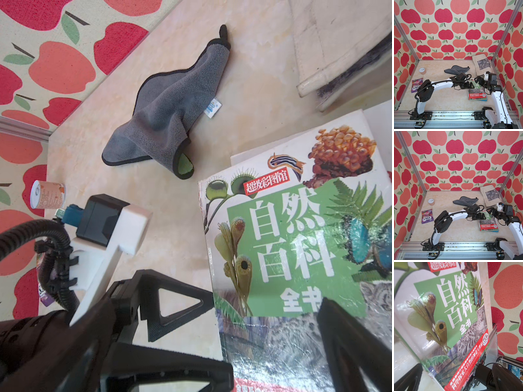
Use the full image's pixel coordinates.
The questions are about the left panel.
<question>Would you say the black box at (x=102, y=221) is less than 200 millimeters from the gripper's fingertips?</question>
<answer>yes</answer>
